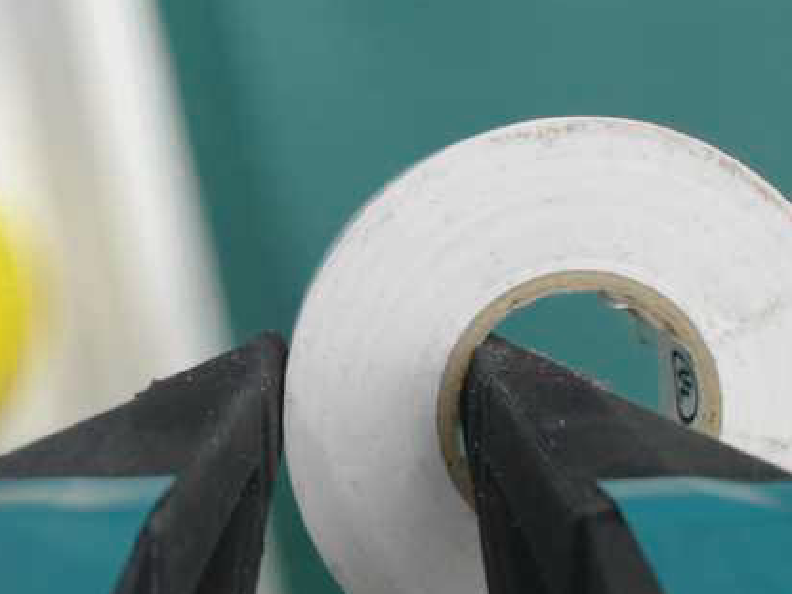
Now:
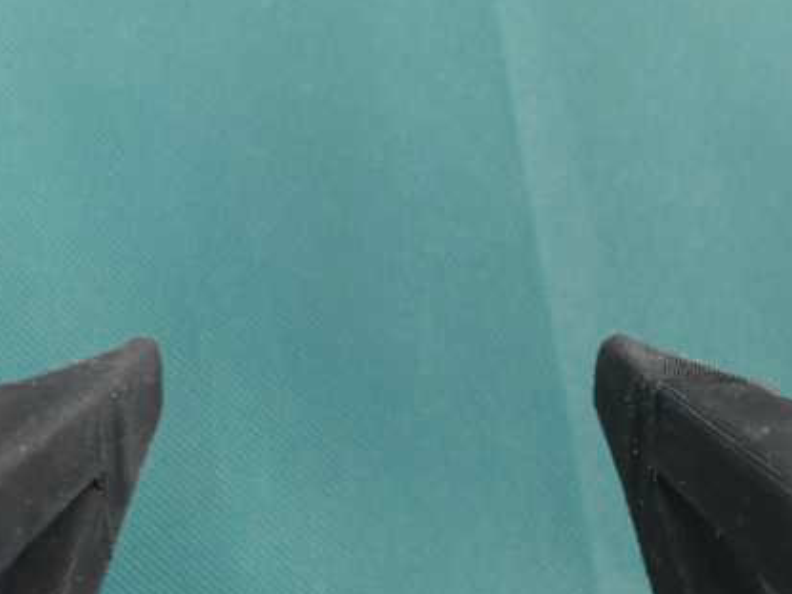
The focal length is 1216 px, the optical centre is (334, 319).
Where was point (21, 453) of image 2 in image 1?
on the gripper
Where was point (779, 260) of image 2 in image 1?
out of view
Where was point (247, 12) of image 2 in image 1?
hidden
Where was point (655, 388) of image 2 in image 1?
on the gripper
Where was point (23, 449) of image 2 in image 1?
on the gripper
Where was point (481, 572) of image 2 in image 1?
out of view
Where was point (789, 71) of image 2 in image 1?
out of view
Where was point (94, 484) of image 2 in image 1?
on the gripper
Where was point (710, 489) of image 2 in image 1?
on the gripper
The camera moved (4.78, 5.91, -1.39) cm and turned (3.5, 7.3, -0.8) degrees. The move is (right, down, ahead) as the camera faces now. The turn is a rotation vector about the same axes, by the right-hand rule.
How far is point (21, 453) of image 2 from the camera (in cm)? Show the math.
Match in image 1: it moves with the camera, so can't triangulate
Depth ≈ 11.9 cm
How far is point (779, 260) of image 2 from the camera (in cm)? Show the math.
Match in image 1: out of view, so can't triangulate
Depth ≈ 25.3 cm
